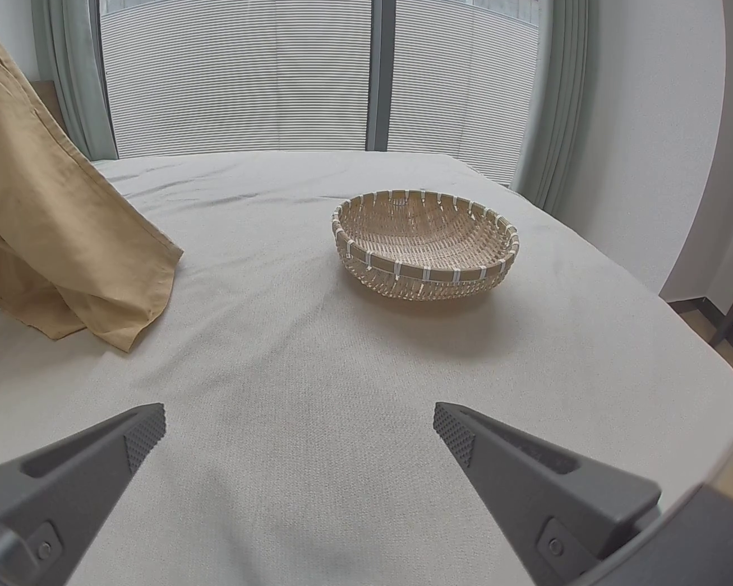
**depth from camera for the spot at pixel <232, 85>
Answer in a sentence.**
Looking through the camera, the spot at pixel <232, 85> is about 105.9 centimeters away.

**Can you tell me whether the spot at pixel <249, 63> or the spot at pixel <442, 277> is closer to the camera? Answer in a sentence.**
Between the spot at pixel <249, 63> and the spot at pixel <442, 277>, the one more in the foreground is the spot at pixel <442, 277>.

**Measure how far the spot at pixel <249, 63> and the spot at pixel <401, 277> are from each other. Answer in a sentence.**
The distance of the spot at pixel <249, 63> from the spot at pixel <401, 277> is about 136.6 centimeters.

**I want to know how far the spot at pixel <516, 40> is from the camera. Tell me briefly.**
The depth of the spot at pixel <516, 40> is 108.7 centimeters.

